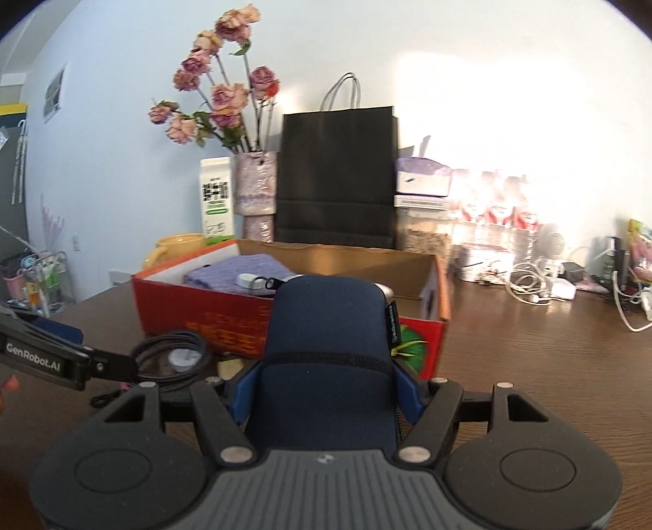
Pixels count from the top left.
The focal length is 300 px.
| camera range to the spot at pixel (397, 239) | 58.6 cm |
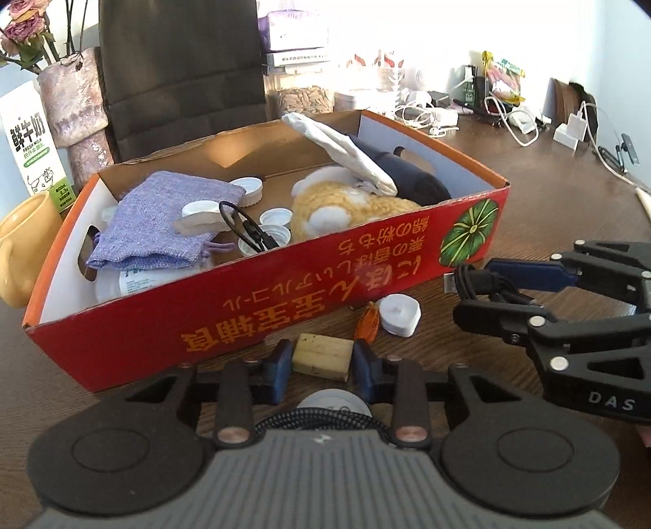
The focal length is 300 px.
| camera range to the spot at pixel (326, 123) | 33.1 cm |
